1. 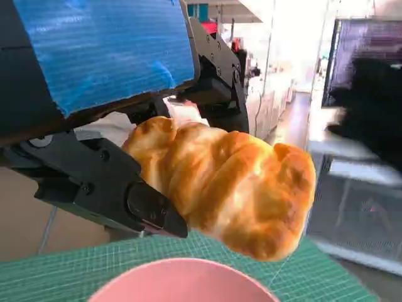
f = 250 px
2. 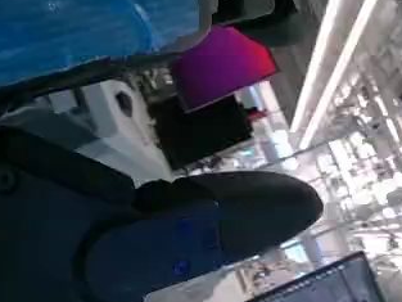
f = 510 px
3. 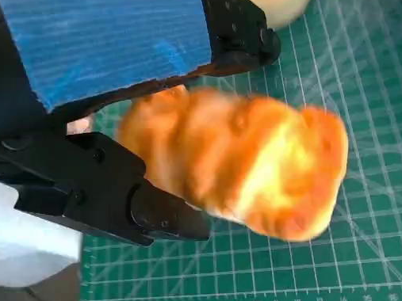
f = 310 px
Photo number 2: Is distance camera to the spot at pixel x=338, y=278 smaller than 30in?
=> no
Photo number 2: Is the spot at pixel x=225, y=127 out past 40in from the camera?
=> yes
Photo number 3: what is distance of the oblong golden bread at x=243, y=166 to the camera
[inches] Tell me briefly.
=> Its depth is about 4.8in.
